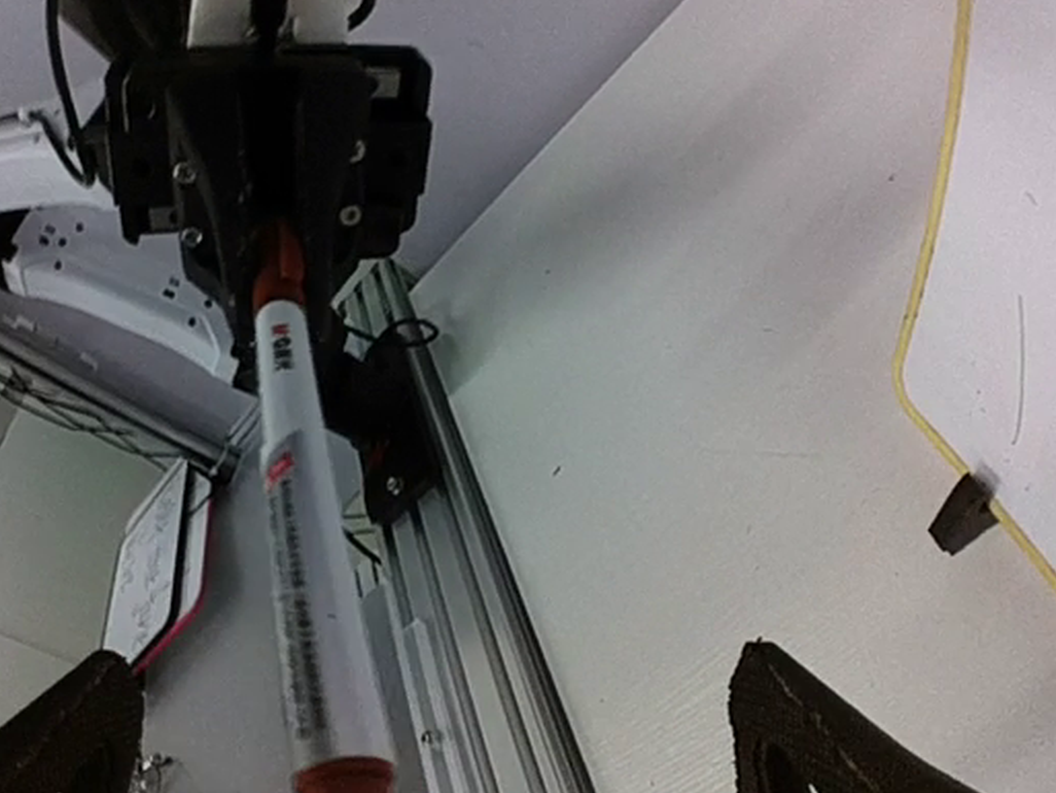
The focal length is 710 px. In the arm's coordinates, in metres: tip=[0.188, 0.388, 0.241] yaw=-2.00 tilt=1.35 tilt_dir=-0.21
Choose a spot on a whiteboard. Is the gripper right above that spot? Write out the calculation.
Whiteboard: at (1007, 349)
Spot straight below the gripper: (451, 690)
Offset right in the image: about 0.115 m
Offset up in the image: about 0.103 m
Image right, in the arm's axes = (cos(yaw), sin(yaw)) = (cos(-2.00), sin(-2.00)) = (-0.416, -0.909)
Image up, in the arm's axes = (-sin(yaw), cos(yaw)) = (0.909, -0.416)
Move = offset right * image right + offset up * image up = 0.115 * (-0.416, -0.909) + 0.103 * (0.909, -0.416) = (0.046, -0.147) m
New position = tip + move = (0.188, 0.388) + (0.046, -0.147) = (0.234, 0.241) m
Length of the move = sqrt(0.046^2 + (-0.147)^2) = 0.154 m
Lined up (within 0.02 m)? 0.154 >= 0.02, so no
